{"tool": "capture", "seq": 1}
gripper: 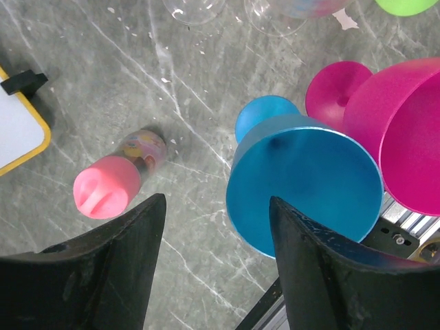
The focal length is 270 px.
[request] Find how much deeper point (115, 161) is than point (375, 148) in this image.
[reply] 2.8 inches
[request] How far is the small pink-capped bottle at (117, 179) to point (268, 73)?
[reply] 7.2 inches
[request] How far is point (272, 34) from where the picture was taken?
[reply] 10.4 inches
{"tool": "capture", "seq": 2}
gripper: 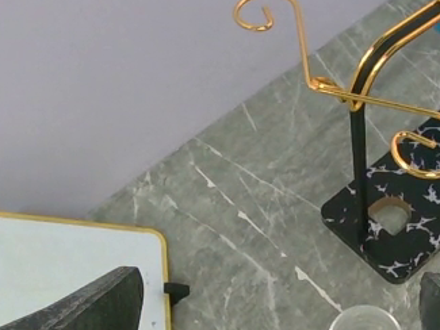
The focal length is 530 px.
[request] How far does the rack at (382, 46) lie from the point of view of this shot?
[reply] 16.8 inches
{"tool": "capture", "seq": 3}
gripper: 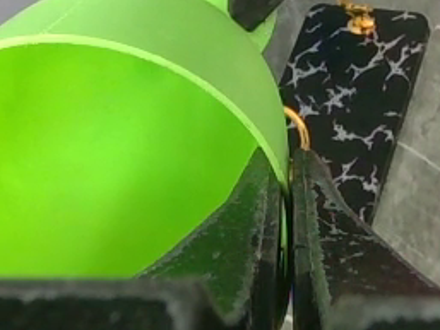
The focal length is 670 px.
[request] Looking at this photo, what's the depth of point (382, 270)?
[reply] 3.2 inches
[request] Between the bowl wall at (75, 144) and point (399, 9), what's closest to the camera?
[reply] the bowl wall at (75, 144)
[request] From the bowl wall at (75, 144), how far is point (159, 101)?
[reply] 1.0 inches
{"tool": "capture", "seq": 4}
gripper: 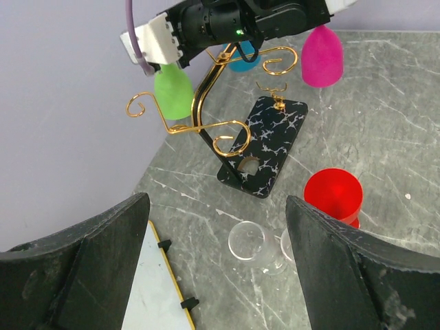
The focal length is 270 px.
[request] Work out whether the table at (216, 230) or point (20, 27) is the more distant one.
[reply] the table at (216, 230)
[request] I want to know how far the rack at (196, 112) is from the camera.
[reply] 17.2 inches
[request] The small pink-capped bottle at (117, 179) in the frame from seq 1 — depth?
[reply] 7.6 inches
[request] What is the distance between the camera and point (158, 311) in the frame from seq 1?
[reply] 16.0 inches
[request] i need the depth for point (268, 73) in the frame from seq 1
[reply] 10.9 inches
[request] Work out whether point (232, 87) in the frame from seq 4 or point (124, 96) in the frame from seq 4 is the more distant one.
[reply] point (232, 87) in the frame from seq 4
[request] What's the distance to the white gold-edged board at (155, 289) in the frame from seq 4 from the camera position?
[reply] 22.2 inches
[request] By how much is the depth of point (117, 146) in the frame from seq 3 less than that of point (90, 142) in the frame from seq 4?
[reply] 17.5 inches
